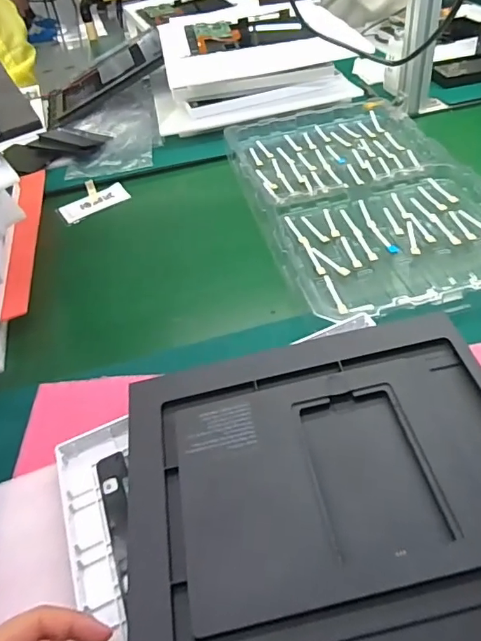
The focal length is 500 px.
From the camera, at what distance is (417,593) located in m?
0.351

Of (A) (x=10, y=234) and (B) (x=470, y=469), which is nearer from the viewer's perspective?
(B) (x=470, y=469)

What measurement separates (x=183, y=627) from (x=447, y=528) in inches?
7.10

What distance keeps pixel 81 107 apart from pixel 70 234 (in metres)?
0.373

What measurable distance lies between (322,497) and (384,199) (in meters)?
0.444

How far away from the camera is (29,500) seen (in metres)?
0.432

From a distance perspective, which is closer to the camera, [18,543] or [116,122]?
[18,543]

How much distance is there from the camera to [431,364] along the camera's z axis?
441 millimetres

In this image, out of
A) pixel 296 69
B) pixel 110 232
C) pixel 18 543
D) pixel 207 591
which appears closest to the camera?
pixel 207 591

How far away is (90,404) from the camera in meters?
0.500

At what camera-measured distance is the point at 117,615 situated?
1.238 ft

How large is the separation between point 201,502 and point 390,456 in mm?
143

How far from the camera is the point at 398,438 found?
40.7 centimetres

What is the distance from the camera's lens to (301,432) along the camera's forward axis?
0.417 metres

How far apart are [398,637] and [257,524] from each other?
0.334ft

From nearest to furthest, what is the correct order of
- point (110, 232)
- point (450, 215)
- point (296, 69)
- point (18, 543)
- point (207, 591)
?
point (207, 591) → point (18, 543) → point (450, 215) → point (110, 232) → point (296, 69)

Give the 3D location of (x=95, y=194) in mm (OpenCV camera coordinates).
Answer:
(-235, -211, 772)

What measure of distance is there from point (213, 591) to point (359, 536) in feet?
0.333

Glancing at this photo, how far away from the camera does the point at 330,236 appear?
0.645m

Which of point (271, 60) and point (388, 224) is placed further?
point (271, 60)

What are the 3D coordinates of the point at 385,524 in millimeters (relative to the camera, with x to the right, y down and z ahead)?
(98, 129, 373)

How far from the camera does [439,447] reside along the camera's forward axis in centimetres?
40.0

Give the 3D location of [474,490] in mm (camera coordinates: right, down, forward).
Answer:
(163, 110, 380)
